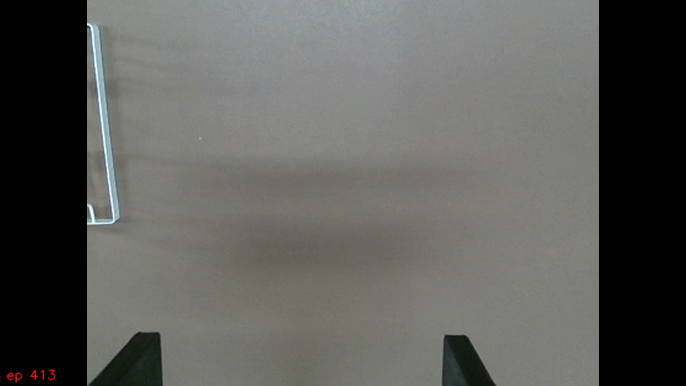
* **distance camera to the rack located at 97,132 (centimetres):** 53.6
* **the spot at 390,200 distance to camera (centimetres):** 56.7
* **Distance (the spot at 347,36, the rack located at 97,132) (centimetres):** 30.5
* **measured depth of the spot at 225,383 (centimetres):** 62.9
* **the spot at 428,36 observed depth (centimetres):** 51.8
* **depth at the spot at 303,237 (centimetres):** 57.7
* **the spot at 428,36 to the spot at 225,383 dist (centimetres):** 49.6
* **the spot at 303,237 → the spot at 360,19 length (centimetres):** 25.9
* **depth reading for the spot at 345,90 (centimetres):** 53.2
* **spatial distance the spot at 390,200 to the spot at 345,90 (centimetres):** 13.8
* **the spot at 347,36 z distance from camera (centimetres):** 51.6
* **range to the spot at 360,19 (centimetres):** 51.1
